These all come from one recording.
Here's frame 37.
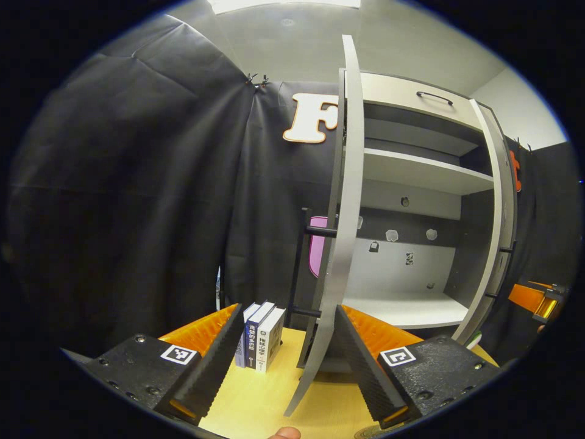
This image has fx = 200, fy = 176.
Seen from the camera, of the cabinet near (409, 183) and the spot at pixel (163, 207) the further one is the cabinet near (409, 183).
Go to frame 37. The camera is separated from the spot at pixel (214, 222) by 27.5 inches.
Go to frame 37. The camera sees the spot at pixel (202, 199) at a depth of 24.3 inches.
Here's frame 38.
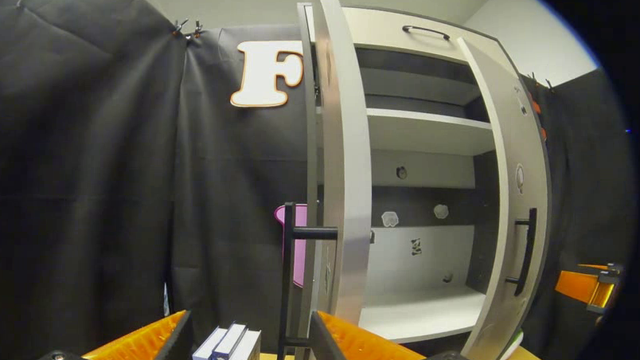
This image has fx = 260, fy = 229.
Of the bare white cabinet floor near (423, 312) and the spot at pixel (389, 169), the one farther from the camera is the spot at pixel (389, 169).
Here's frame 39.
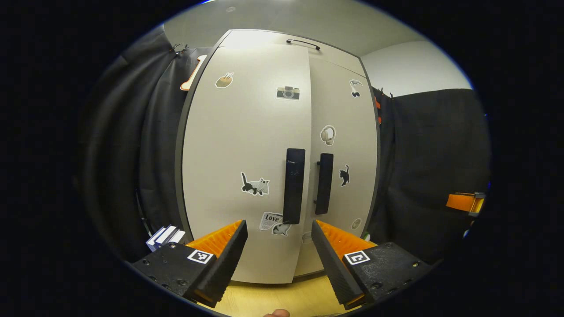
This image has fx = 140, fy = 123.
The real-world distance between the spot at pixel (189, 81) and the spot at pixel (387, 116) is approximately 53.9 inches.
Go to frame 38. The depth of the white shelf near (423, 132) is 21.1 inches.
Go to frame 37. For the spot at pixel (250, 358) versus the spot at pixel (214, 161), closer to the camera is the spot at pixel (250, 358).
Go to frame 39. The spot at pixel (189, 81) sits 22.1 inches from the camera.
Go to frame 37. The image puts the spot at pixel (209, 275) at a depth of 26.8 inches.
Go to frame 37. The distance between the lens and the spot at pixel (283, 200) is 33.3 inches.
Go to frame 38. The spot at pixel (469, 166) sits 27.1 inches from the camera.
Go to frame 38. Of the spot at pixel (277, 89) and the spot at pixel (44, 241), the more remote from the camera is the spot at pixel (277, 89).
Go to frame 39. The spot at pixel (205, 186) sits 8.1 inches from the camera.
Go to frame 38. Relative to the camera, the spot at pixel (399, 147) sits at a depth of 26.1 inches.
